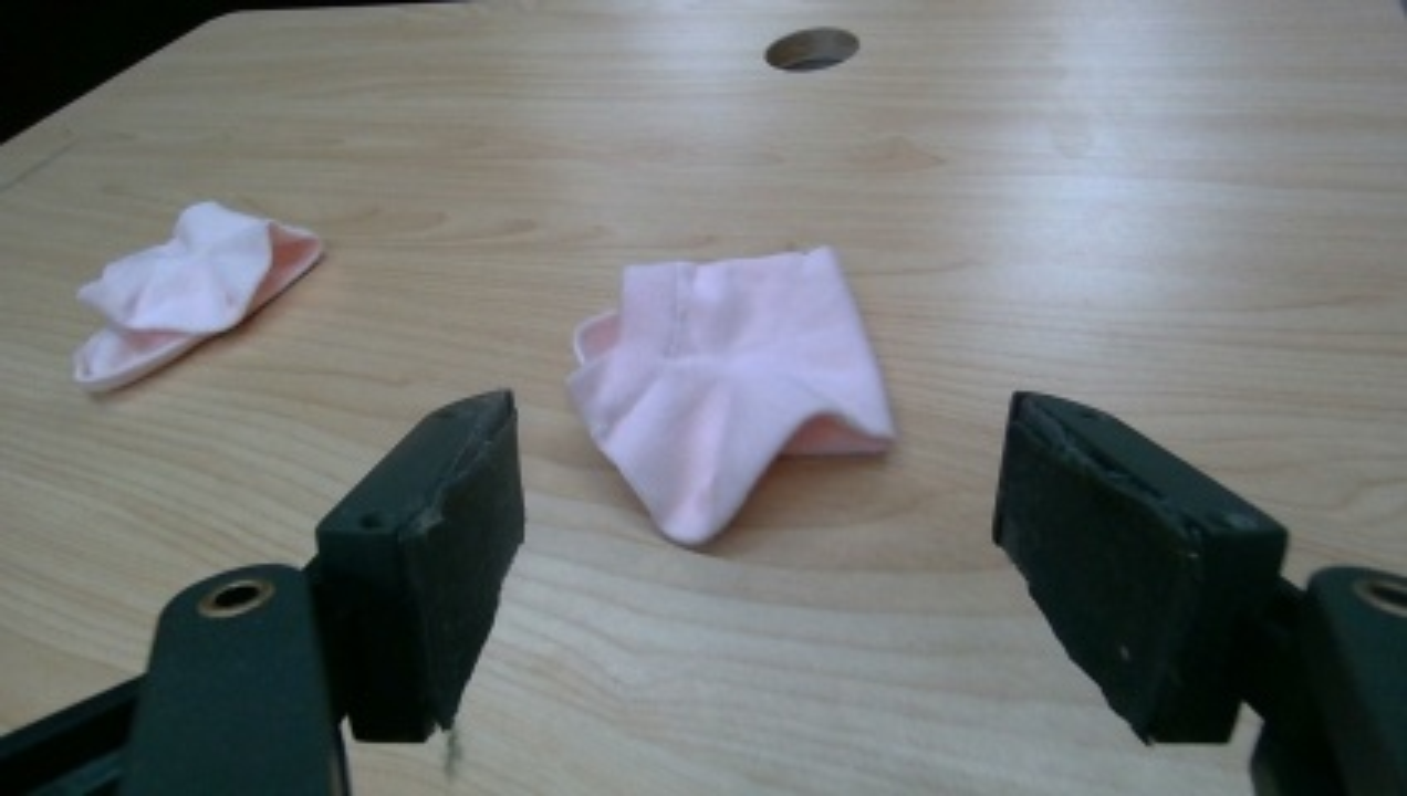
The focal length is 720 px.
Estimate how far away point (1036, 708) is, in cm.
15.7
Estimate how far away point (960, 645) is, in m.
0.169
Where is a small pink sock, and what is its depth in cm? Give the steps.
Pixel: (725, 379)
Edges: (594, 440), (855, 310)
Apparent span = sqrt((855 - 594)^2 + (440 - 310)^2) = 292 px
Real span ≈ 9.3 cm
Depth = focal length * real span / apparent span = 720 * 9.3 / 292 = 22.9 cm
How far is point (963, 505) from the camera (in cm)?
19.2
